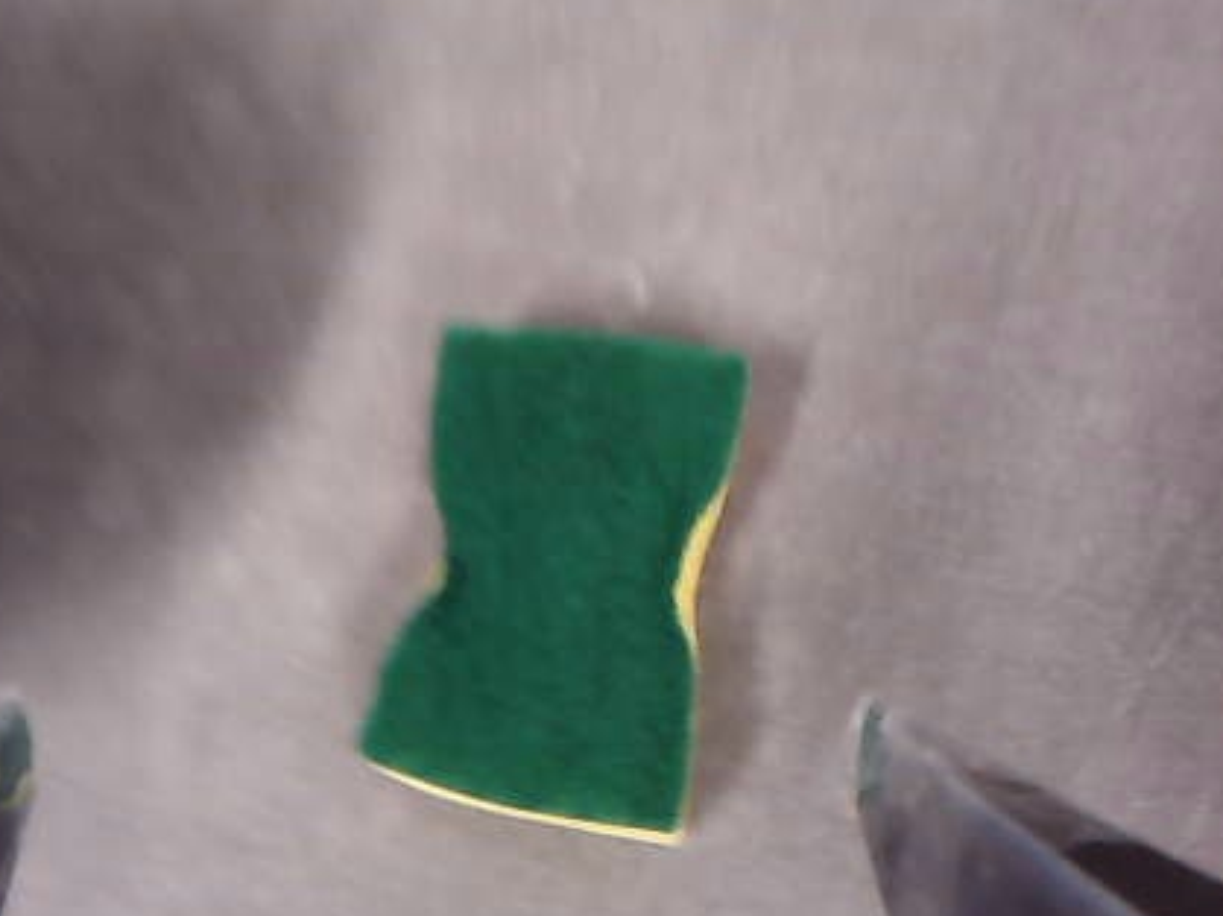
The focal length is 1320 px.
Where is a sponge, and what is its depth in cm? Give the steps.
Position in the image: (536, 689)
Edge pixels: (517, 814), (603, 336)
Apparent size = sqrt((603 - 517)^2 + (814 - 336)^2) = 486 px
Real size ≈ 9.9 cm
Distance = focal length * real size / apparent size = 1320 * 9.9 / 486 = 26.9 cm
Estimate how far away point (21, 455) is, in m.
0.34
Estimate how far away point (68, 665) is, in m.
0.32
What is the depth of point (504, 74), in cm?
33.9
